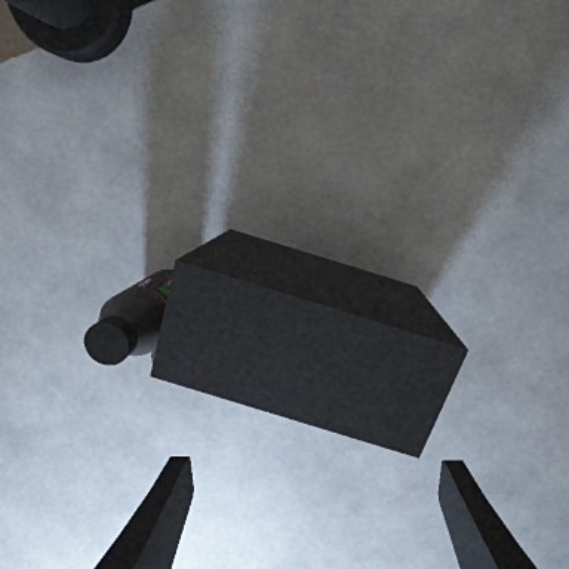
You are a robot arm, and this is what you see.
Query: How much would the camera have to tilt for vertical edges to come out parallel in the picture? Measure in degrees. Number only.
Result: 74
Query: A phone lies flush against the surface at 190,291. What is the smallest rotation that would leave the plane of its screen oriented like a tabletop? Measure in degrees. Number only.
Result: 0
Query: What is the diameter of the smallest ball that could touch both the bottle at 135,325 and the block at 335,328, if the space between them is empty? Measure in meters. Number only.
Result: 0.014
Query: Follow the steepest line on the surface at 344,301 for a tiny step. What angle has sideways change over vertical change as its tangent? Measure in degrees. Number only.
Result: 0
